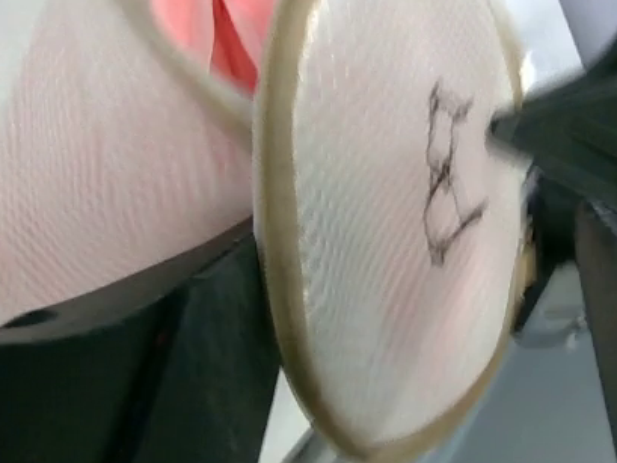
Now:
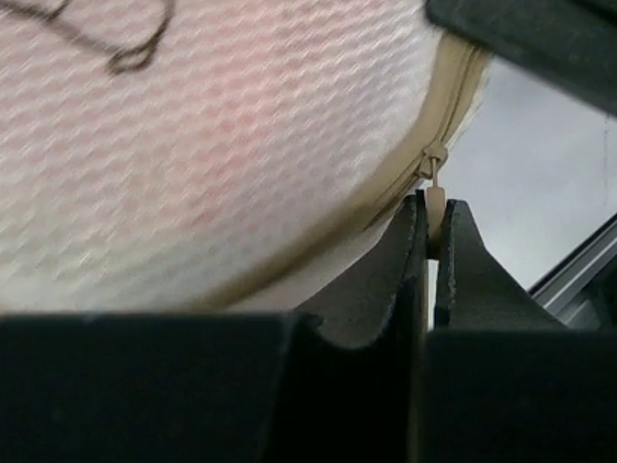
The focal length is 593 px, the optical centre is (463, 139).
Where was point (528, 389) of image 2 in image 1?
on the gripper
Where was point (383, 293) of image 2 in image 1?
on the gripper
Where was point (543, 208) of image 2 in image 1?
hidden
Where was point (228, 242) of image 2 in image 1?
hidden
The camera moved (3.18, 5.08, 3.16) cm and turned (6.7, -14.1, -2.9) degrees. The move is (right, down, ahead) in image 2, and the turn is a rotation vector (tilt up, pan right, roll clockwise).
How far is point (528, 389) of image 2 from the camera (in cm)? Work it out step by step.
Match in image 1: it moves with the camera, so can't triangulate
Estimated depth ≈ 3.1 cm
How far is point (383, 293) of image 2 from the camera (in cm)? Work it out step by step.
Match in image 1: it moves with the camera, so can't triangulate
Estimated depth ≈ 8.7 cm
